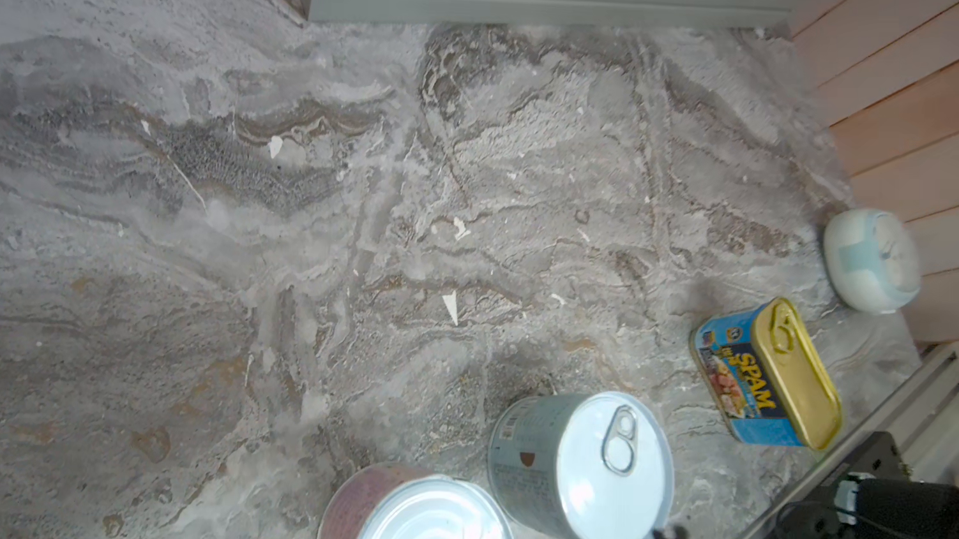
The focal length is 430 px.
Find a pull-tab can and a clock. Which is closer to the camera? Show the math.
Pull-tab can: pixel (580, 453), depth ≈ 20.7 cm
Clock: pixel (869, 246), depth ≈ 40.4 cm
Compare the depths: 20.7 < 40.4
Closer to the camera: pull-tab can
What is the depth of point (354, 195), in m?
0.252
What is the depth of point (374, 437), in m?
0.232
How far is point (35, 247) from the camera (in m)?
0.190
